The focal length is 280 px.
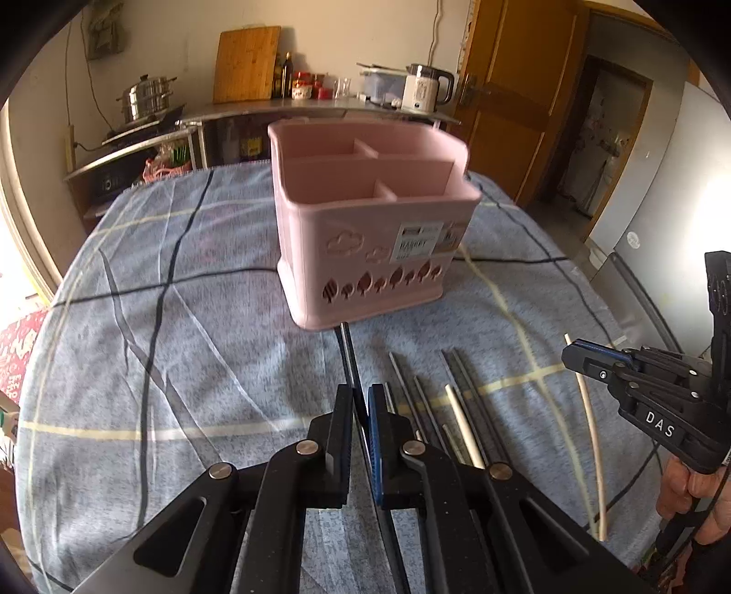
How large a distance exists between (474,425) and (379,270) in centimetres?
13.6

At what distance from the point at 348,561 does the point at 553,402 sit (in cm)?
20.9

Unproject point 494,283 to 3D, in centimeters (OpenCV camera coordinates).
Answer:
(14.7, -4.1, 28.8)

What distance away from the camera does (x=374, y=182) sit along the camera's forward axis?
189 millimetres

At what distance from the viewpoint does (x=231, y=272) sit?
0.822ft

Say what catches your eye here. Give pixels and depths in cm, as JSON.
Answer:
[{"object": "black chopstick", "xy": [350, 361], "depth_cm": 20.9}, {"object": "pink basket", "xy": [366, 229], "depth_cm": 17.1}]

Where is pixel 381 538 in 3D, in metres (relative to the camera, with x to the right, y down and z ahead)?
(0.012, 0.134, 0.134)

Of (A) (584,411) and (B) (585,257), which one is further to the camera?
(B) (585,257)

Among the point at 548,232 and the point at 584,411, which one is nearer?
the point at 584,411

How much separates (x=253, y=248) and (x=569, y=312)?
374 millimetres

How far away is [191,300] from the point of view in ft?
0.733

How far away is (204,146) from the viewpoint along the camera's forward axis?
0.850m

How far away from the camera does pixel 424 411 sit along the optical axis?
19.1cm

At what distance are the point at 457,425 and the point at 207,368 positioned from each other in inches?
7.49

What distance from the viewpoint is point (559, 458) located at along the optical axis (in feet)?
0.557

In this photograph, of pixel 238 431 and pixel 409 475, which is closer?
pixel 409 475

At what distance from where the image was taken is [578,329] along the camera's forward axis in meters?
0.263

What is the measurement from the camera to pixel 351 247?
181 mm
